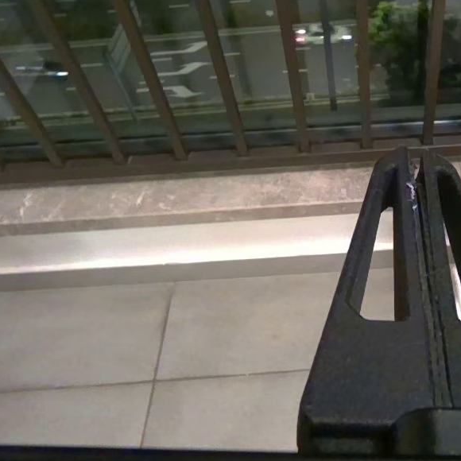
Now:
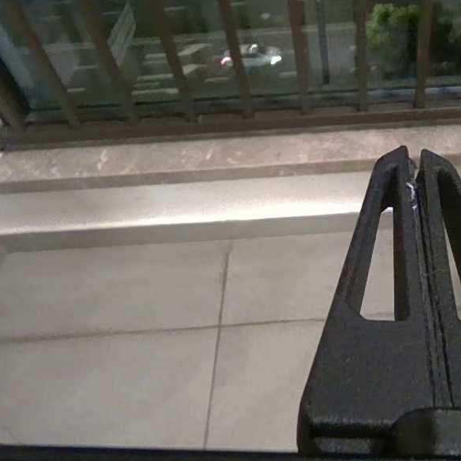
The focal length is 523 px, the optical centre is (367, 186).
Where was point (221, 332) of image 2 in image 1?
[155, 388]
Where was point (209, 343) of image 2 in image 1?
[141, 400]
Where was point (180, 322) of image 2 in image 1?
[113, 376]
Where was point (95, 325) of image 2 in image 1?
[22, 379]
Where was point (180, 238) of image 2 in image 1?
[120, 281]
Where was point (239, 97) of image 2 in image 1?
[169, 138]
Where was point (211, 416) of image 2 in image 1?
out of view
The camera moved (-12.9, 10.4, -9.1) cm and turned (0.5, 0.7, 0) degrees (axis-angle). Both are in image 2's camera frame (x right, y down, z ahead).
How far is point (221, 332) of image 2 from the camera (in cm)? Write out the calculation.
Same point in image 1: (155, 388)
Lens distortion: small
With the camera's turn undone = (155, 388) rotated by (-0.5, -0.7, 0) degrees = (147, 394)
Disparity in x = 147 - 221 = -74 px
Pixels from centre = 147 - 367 = -220 px
Depth = (focal length * move right - pixels from centre * move ahead) / disparity = (523 * (-12.9) - (-220) * (-9.1)) / (-74) = (-6746.7 - 2002) / (-74) = -8748.7 / (-74) = 118.2 cm
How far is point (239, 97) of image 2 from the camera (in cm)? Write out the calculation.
Same point in image 1: (169, 138)
Lens distortion: small
With the camera's turn undone = (169, 138) rotated by (-0.5, -0.7, 0) degrees = (162, 142)
Disparity in x = 162 - 239 = -77 px
Pixels from centre = 162 - 367 = -205 px
Depth = (focal length * move right - pixels from centre * move ahead) / disparity = (523 * (-12.9) - (-205) * (-9.1)) / (-77) = (-6746.7 - 1865.5) / (-77) = -8612.2 / (-77) = 111.8 cm
